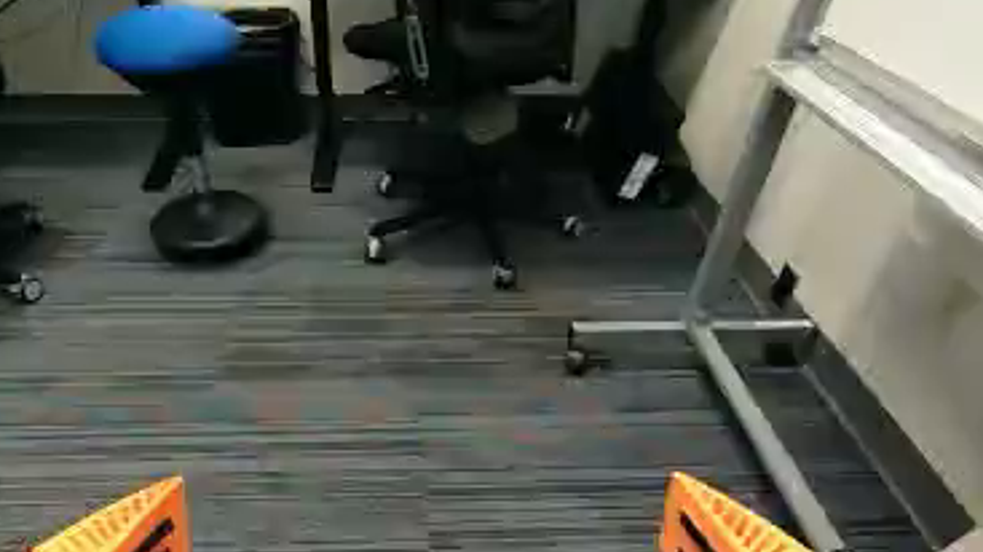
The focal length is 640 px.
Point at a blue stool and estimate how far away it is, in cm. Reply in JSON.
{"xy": [167, 52], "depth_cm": 139.5}
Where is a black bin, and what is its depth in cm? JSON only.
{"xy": [258, 108], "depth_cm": 226.4}
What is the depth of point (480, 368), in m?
1.466
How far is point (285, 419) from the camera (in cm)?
134.8
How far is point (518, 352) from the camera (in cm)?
150.9
